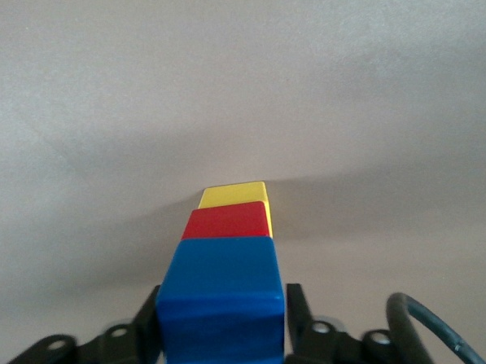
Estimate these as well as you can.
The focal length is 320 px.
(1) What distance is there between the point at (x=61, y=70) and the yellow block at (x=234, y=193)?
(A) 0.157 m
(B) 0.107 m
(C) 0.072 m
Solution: (A) 0.157 m
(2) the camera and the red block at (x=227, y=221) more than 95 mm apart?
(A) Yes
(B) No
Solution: (A) Yes
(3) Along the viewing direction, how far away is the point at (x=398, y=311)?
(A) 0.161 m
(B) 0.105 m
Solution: (B) 0.105 m
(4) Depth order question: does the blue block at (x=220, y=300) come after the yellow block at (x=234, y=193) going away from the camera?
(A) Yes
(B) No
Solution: (B) No
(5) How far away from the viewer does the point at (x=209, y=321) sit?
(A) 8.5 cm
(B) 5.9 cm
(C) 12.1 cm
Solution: (C) 12.1 cm
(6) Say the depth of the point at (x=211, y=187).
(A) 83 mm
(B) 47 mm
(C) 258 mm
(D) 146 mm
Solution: (C) 258 mm
